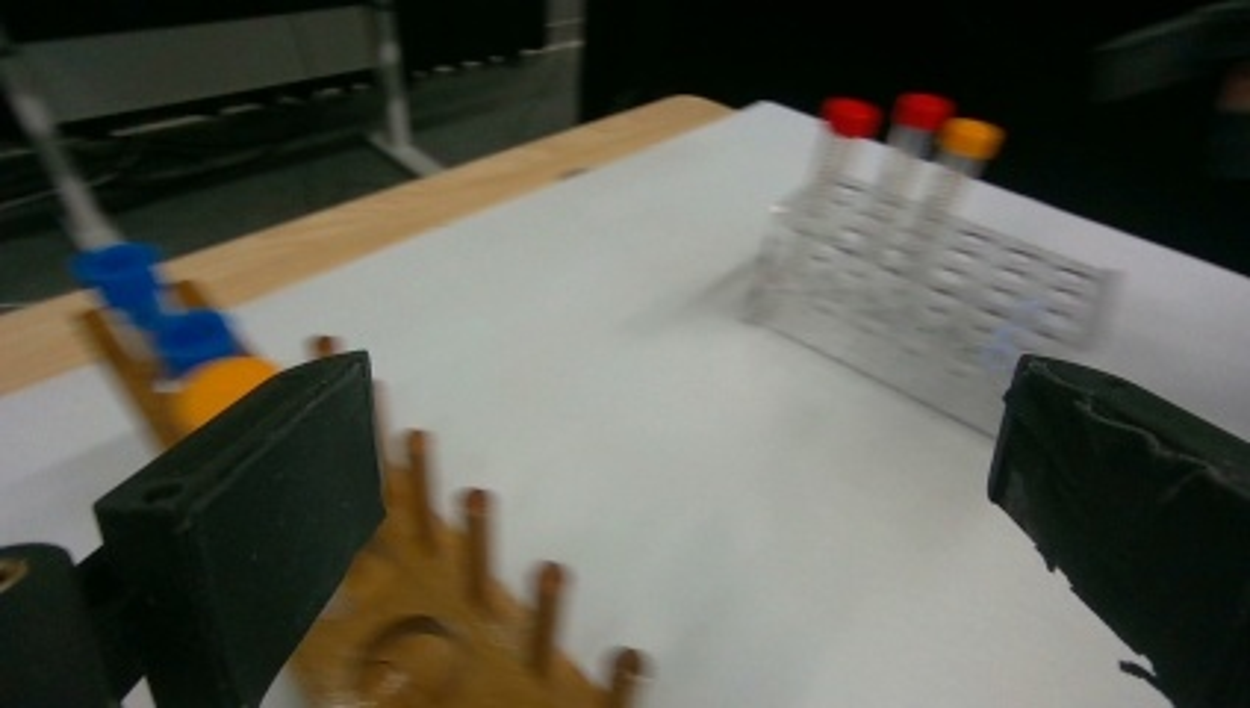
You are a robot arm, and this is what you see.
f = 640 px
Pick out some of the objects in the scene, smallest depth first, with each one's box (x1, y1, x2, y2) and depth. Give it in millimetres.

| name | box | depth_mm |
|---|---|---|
| test tube with red cap | [787, 97, 881, 218] | 291 |
| test tube with orange cap | [923, 118, 1005, 221] | 305 |
| test tube with red cap | [879, 91, 955, 206] | 313 |

